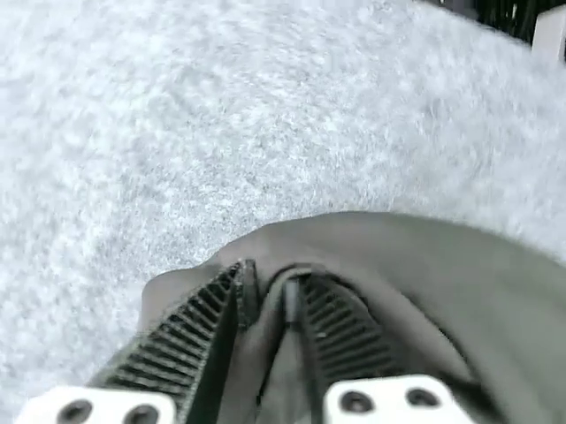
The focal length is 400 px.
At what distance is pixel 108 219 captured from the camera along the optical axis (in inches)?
8.16

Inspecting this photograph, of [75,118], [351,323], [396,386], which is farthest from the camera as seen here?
[75,118]

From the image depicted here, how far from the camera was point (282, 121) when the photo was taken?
227 millimetres

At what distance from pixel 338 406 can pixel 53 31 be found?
0.240 m

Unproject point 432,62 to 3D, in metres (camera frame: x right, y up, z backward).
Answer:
(0.096, 0.087, -0.242)

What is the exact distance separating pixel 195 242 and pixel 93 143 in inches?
2.99

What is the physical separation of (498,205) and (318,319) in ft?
0.590

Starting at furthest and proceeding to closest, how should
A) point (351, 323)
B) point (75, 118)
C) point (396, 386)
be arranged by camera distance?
1. point (75, 118)
2. point (351, 323)
3. point (396, 386)

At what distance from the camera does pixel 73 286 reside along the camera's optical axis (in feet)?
0.654

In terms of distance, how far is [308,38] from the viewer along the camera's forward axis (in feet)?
0.780

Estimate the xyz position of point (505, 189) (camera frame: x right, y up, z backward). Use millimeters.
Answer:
(136, 10, -235)

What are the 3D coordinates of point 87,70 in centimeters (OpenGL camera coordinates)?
(-10.1, 7.5, -22.0)

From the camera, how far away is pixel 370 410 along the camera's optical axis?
71mm

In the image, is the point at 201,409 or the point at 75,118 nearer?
the point at 201,409

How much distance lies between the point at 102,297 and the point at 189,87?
121 mm

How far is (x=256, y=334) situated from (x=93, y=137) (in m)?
0.145

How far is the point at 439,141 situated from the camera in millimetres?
235

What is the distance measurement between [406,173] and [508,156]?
0.064 metres

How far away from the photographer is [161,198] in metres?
0.212

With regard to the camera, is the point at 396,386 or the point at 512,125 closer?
the point at 396,386

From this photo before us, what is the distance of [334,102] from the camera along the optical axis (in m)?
0.232

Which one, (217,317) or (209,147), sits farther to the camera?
(209,147)

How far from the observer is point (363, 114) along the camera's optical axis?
23.3cm
